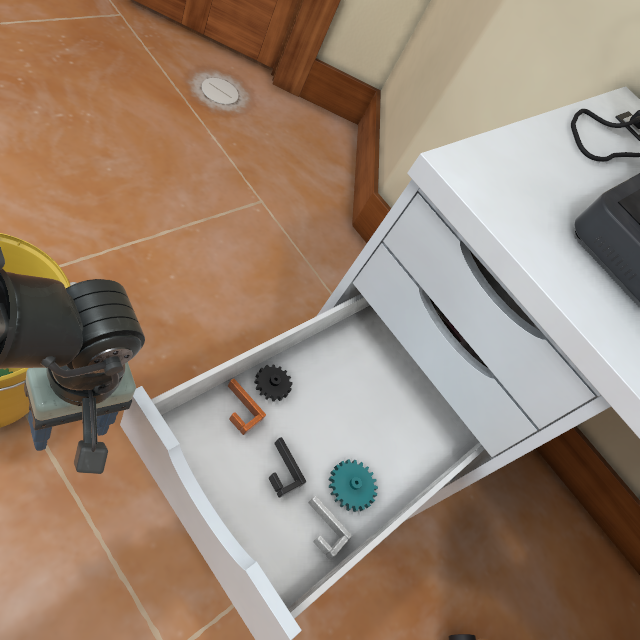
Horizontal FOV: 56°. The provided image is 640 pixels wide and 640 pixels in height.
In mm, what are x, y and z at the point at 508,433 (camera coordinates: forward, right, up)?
(808, 252, -152)

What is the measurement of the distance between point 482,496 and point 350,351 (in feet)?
2.11

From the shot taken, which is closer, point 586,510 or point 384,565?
point 384,565

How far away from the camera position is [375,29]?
174.9 cm

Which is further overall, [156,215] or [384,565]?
[156,215]

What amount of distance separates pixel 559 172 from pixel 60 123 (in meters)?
1.23

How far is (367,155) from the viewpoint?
176.7 centimetres

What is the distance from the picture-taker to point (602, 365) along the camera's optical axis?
66.0 cm

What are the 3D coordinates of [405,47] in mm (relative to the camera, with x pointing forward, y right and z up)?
(1765, 250, 797)

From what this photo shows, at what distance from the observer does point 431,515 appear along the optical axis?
4.329ft

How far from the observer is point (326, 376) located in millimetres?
929

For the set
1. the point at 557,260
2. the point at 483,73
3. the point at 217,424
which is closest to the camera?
the point at 557,260

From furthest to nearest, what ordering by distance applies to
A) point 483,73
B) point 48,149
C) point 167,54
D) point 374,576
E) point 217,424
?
point 167,54 → point 48,149 → point 483,73 → point 374,576 → point 217,424

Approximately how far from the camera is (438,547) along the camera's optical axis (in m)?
1.28

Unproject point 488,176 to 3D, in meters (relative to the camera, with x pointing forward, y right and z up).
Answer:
(0.761, 0.212, 0.181)

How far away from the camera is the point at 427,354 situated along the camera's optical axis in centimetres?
86.4

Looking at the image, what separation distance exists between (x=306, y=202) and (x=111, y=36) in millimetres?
758

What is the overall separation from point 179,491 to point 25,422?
1.791 feet

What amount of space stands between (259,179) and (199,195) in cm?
19.6

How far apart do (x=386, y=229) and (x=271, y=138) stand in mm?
1067

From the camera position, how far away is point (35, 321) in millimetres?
440

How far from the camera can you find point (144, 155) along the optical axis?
1.56 m

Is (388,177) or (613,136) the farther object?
(388,177)
